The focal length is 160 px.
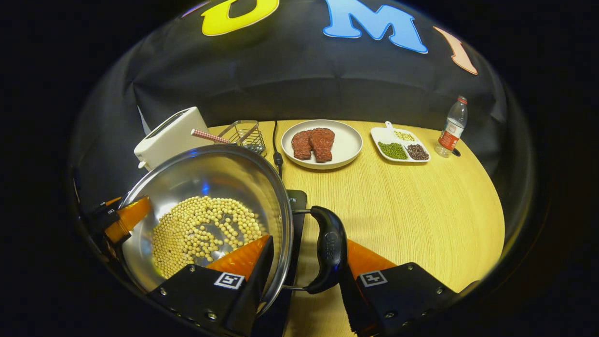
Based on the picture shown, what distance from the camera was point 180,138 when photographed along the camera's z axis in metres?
0.288

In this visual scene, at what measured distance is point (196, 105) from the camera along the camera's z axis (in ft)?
1.482

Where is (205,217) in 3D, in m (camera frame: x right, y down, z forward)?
(-0.132, 0.077, 0.177)

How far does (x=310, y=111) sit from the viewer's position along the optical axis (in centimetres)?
48.5

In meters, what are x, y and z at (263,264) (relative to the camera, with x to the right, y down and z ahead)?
(-0.025, 0.075, 0.086)

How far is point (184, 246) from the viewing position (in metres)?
0.139

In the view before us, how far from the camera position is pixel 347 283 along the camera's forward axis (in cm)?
6.8

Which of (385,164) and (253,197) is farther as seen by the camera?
(385,164)

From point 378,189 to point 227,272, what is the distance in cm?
29.6

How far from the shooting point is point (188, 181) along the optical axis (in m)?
0.194

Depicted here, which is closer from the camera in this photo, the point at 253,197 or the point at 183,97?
the point at 253,197

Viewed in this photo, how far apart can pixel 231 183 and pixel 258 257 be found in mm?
132

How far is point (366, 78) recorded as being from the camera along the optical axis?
0.361 metres

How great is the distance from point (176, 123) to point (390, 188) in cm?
50.9

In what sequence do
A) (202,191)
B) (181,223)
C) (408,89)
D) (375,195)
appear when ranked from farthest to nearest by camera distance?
(408,89)
(375,195)
(202,191)
(181,223)

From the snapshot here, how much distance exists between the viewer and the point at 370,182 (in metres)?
0.297

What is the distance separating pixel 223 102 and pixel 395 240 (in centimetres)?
65.3
